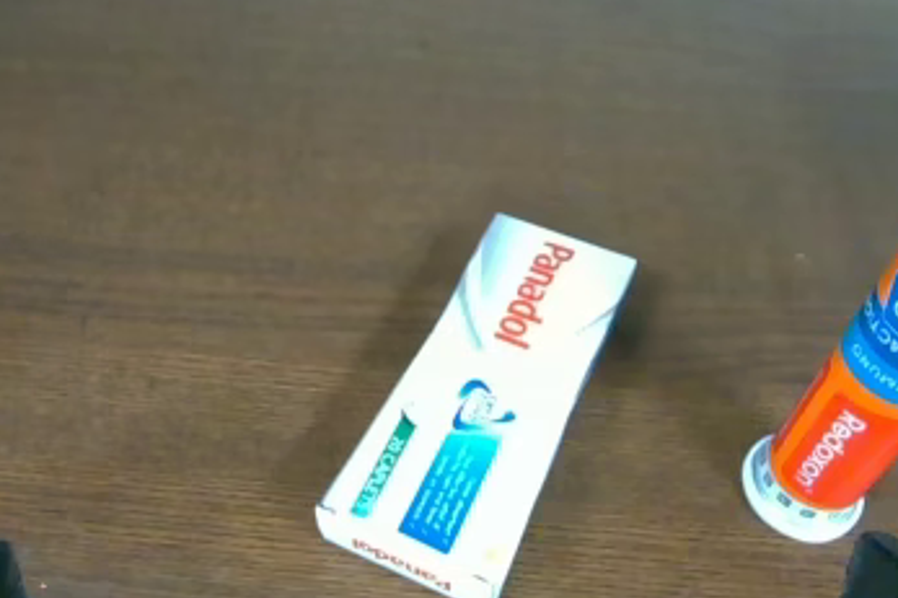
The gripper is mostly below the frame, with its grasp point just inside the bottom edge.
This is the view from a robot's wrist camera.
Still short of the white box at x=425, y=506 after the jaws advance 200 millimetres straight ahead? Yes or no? No.
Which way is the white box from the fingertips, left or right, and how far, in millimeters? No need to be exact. Left 4 millimetres.
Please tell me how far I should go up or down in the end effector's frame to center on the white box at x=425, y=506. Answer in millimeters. Down 73 millimetres.
